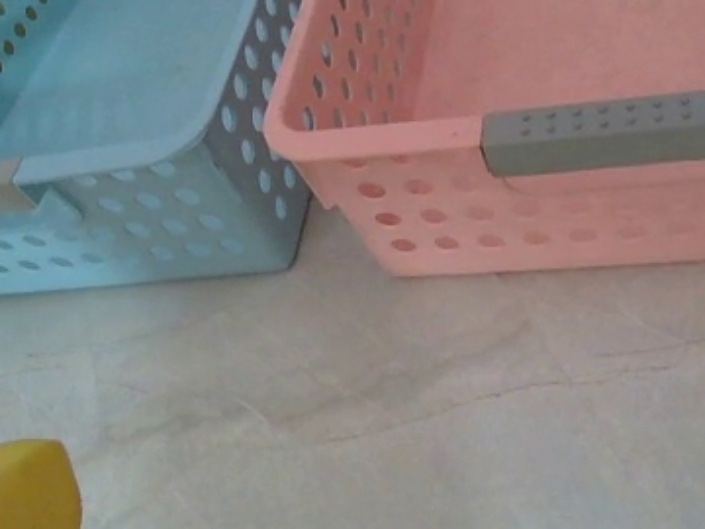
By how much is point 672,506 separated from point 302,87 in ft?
0.52

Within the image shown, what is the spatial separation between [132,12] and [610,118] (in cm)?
34.9

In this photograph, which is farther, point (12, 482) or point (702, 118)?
point (702, 118)

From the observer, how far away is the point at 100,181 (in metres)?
0.25

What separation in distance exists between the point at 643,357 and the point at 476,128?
0.305 ft

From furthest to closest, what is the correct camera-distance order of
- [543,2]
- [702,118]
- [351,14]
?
[543,2] > [351,14] > [702,118]

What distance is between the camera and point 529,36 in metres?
0.32

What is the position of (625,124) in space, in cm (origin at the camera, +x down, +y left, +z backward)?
(-3.3, -6.5, -17.4)

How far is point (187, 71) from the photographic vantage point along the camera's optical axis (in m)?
0.40

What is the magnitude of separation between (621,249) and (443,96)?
118 mm

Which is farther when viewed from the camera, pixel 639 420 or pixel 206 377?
pixel 206 377

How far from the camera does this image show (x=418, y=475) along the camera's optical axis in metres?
0.23

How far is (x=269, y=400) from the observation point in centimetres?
27.0

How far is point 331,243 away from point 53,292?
12.4 centimetres

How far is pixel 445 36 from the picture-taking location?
13.41 inches

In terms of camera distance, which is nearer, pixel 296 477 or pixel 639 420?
pixel 639 420

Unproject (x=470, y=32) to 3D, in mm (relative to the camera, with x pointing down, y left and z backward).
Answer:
(-105, -53, -336)

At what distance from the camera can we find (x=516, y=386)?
9.38 inches

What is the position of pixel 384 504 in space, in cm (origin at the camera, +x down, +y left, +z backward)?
(7.0, -1.0, -23.4)

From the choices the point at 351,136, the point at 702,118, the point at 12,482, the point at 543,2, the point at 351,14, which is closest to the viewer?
the point at 12,482

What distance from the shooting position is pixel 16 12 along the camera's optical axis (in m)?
0.44

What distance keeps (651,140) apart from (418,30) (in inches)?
7.13

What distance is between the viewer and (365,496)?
0.780 ft
